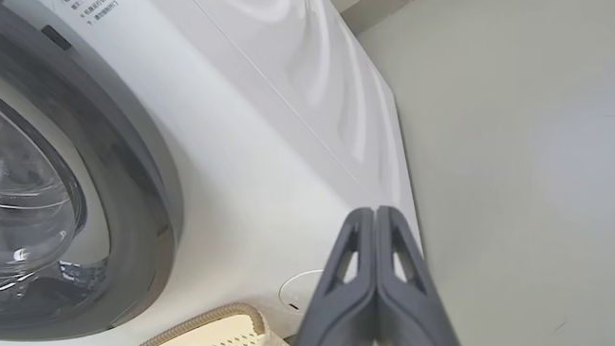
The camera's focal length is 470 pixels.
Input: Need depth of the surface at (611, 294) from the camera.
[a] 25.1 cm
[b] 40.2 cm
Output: [b] 40.2 cm
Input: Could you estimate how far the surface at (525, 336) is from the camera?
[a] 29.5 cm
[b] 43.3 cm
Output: [b] 43.3 cm
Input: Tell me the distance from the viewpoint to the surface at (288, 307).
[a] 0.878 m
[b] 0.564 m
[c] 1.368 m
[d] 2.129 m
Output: [b] 0.564 m
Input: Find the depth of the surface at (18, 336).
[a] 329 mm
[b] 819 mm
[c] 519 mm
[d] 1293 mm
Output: [c] 519 mm
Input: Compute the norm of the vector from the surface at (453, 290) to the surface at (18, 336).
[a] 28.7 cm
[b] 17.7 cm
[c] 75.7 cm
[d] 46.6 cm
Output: [d] 46.6 cm
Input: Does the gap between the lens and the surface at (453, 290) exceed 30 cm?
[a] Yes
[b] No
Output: [a] Yes
